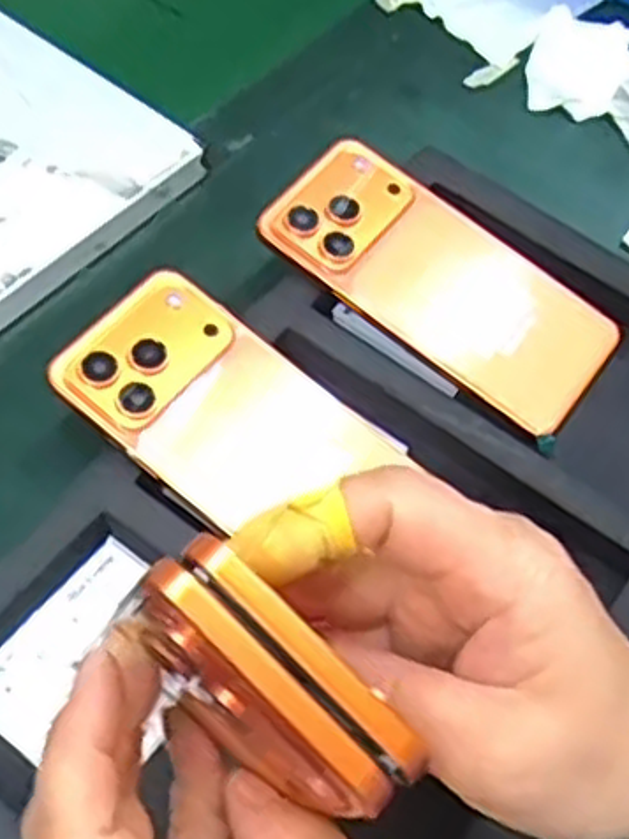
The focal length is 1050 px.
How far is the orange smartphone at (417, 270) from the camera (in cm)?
48.3
